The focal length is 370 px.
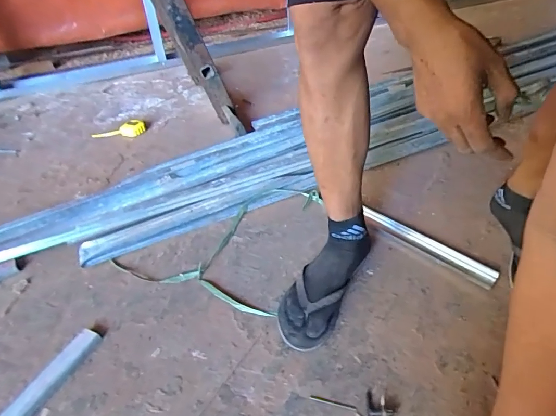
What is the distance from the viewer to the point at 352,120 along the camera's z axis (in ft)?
1.71

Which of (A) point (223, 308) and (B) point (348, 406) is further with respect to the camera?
(A) point (223, 308)

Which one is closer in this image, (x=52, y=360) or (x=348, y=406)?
(x=348, y=406)

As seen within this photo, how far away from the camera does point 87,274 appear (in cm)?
75.4

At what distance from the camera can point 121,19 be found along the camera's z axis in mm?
1474

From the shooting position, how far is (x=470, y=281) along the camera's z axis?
67.7cm

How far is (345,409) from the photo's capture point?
0.54m

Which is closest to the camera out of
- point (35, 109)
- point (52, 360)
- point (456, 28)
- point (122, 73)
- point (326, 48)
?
point (456, 28)

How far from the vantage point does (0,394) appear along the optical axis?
58.6 centimetres

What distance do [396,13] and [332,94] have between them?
0.517ft

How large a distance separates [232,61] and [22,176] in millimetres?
879

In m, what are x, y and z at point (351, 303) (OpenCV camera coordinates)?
(0.130, 0.170, 0.664)

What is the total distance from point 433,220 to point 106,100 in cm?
116.7

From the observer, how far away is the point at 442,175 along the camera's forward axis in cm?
89.2

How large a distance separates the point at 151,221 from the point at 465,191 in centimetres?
71.7

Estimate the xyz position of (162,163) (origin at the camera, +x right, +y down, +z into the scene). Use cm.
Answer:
(-32.1, -12.5, 102.6)

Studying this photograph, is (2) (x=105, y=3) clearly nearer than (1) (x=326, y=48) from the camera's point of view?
No

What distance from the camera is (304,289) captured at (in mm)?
642

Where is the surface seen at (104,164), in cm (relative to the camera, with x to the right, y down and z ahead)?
(-48.2, -12.2, 103.2)

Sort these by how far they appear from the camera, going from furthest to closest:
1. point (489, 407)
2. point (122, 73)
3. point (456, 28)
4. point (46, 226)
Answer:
1. point (122, 73)
2. point (46, 226)
3. point (489, 407)
4. point (456, 28)

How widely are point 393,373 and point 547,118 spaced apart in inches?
17.50

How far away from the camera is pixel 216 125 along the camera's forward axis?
1.14 metres

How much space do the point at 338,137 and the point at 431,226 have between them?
1.219 feet
